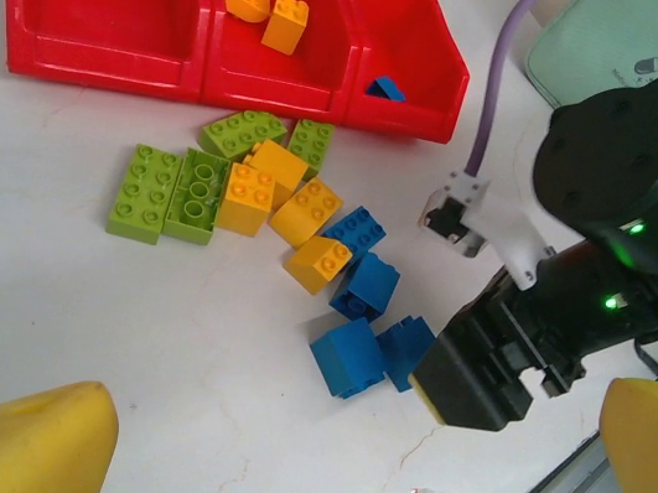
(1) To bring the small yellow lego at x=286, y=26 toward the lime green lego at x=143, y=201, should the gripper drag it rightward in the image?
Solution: no
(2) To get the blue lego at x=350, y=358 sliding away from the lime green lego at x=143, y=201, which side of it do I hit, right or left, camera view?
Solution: left
